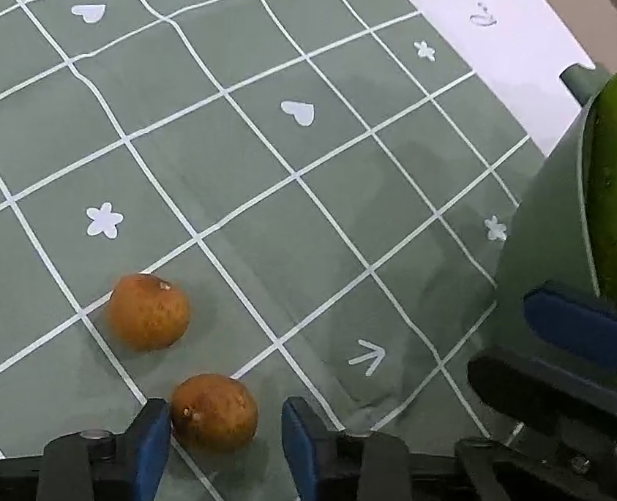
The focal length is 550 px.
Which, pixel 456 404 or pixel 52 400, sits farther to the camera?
pixel 456 404

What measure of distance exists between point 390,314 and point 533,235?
0.064 m

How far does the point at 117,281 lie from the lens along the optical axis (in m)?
0.178

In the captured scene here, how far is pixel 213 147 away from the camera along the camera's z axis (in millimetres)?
210

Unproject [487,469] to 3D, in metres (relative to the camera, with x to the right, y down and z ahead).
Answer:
(0.032, 0.037, 0.086)

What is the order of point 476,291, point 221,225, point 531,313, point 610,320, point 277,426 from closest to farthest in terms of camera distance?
1. point 610,320
2. point 531,313
3. point 277,426
4. point 221,225
5. point 476,291

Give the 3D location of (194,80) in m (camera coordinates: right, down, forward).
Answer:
(-0.046, -0.072, 0.219)

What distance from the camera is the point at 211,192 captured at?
0.203 m

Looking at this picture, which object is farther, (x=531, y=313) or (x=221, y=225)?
(x=221, y=225)

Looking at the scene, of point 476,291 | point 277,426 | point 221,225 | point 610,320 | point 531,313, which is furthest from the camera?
point 476,291

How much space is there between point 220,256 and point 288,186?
42 millimetres

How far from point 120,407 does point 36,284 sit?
0.165ft

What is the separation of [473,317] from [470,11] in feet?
0.684

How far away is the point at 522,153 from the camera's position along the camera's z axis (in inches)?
11.14

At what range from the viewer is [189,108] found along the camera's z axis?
0.213m

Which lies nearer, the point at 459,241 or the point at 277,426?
the point at 277,426

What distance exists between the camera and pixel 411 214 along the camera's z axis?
0.769ft

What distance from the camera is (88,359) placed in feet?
0.541

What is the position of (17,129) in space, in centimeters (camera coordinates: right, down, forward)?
(-10.8, -4.8, 18.3)

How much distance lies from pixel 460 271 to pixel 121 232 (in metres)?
0.142

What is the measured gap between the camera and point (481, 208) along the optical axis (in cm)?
25.3

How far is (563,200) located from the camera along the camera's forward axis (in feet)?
0.548

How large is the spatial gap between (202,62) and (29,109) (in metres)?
0.077
